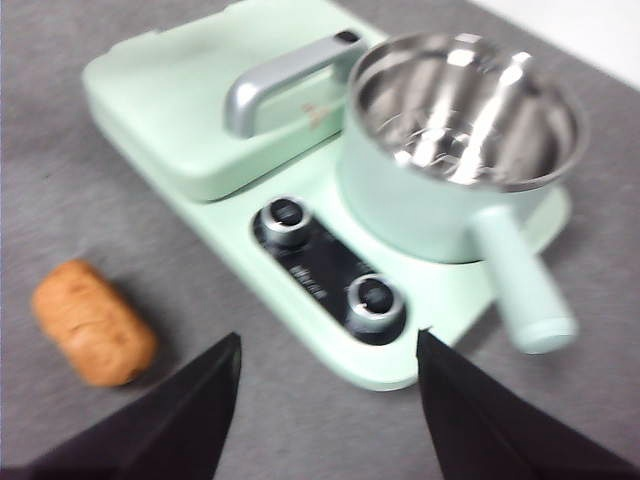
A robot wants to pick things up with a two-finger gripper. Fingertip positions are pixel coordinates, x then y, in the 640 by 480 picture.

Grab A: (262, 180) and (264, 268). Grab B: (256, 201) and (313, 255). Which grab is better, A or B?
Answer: B

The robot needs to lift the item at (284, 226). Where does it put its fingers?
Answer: [[283, 185], [284, 273]]

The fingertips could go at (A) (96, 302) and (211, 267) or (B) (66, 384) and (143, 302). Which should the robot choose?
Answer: B

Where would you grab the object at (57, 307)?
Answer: [[49, 364], [142, 299]]

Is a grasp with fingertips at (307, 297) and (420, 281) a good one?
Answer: No

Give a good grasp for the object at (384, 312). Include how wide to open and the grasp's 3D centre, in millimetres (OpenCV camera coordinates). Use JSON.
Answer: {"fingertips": [[333, 291], [411, 324]], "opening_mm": 55, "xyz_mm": [29, 46, 297]}

